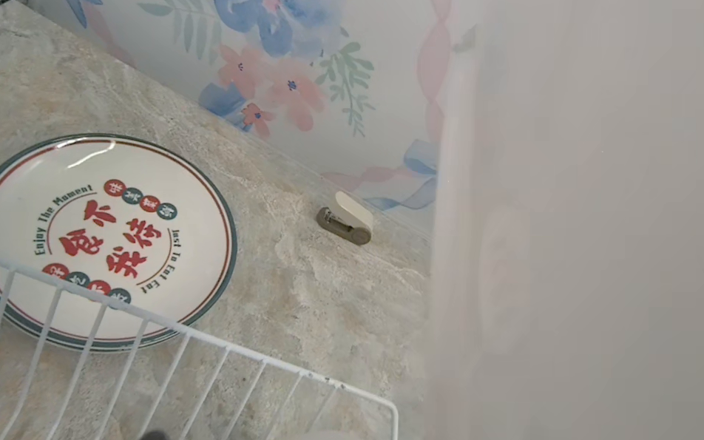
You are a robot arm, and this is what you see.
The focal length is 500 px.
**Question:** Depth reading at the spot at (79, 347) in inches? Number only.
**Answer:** 15

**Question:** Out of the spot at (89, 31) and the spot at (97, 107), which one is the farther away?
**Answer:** spot at (89, 31)

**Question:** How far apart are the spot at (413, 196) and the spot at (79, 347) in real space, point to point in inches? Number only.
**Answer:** 17

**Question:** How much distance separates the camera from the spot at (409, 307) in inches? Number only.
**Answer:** 23

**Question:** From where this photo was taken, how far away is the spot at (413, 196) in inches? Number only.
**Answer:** 27

